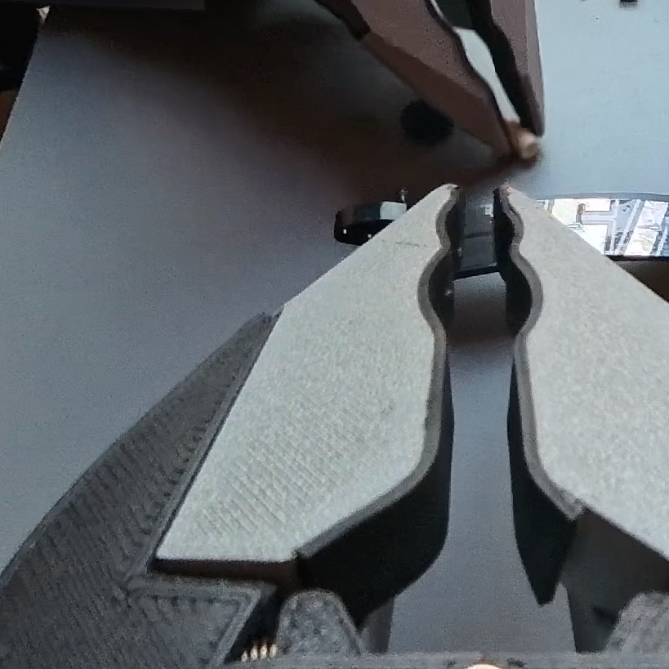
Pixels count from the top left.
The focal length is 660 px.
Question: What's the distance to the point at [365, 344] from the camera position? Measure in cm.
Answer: 9.3 cm

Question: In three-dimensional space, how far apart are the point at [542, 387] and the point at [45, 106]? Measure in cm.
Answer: 30.0 cm

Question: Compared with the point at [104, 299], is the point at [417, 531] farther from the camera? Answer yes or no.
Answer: no

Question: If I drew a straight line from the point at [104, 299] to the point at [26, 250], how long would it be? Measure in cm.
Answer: 4.6 cm

